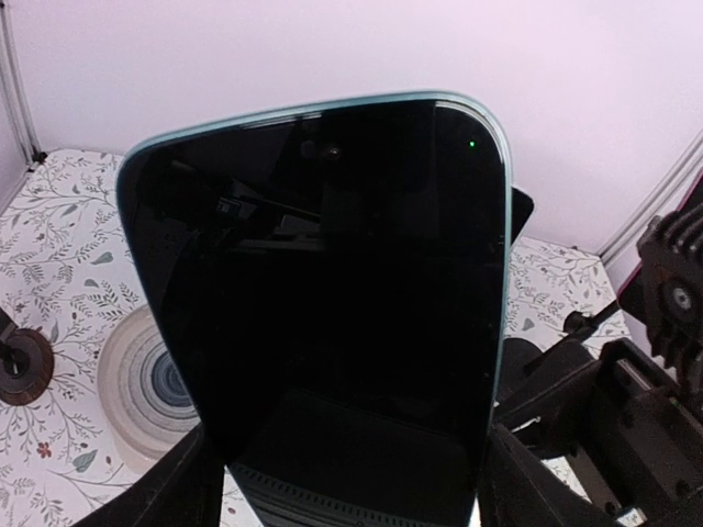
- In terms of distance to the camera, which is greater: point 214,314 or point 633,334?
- point 633,334
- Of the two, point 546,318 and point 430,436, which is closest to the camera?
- point 430,436
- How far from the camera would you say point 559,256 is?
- 64.9 cm
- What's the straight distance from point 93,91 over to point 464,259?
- 61.7 cm
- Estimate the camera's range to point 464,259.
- 6.2 cm
